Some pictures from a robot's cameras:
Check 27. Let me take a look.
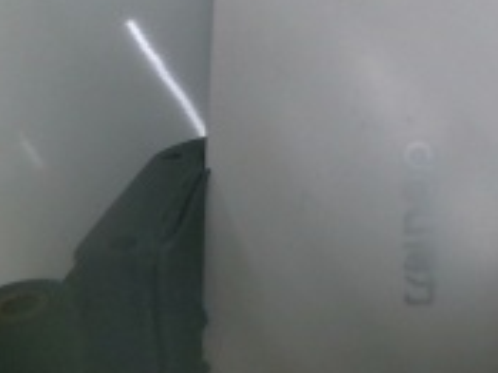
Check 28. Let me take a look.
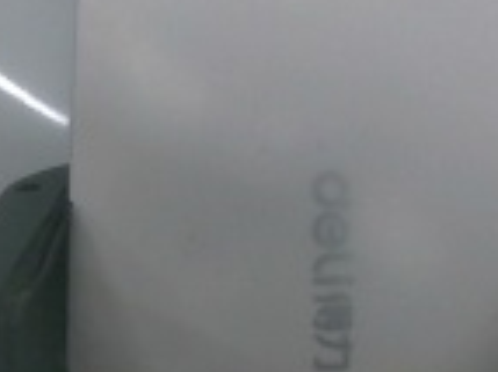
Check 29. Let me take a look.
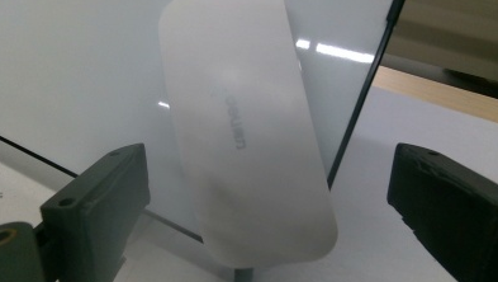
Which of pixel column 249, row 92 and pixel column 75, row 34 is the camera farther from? Pixel column 75, row 34
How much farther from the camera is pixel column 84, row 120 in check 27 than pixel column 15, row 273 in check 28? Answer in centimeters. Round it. 5 centimeters
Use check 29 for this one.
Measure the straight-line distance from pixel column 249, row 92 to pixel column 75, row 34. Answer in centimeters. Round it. Approximately 13 centimeters
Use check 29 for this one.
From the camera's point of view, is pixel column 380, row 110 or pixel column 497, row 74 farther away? Pixel column 497, row 74
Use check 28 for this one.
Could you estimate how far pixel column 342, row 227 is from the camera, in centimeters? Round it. Approximately 9 centimeters
